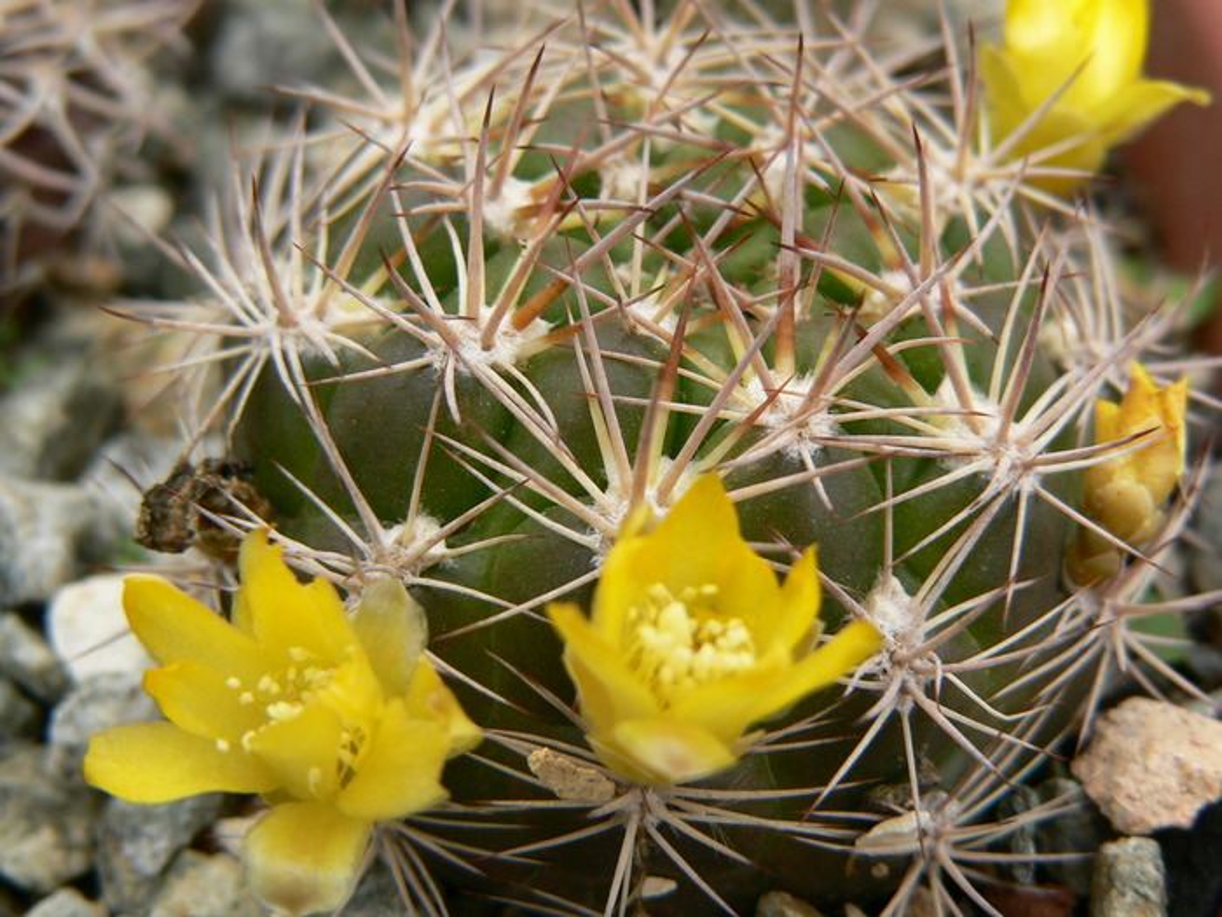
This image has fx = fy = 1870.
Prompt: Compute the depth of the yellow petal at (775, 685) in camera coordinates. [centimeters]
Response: 9.9 cm

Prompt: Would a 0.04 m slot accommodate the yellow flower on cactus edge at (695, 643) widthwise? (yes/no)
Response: yes

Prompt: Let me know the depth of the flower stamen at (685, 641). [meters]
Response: 0.105 m

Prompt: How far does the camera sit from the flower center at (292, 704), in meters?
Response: 0.115 m

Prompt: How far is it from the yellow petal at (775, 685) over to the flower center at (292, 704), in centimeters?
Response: 3.2 cm

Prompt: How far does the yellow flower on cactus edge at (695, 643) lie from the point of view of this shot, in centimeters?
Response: 10.9 cm

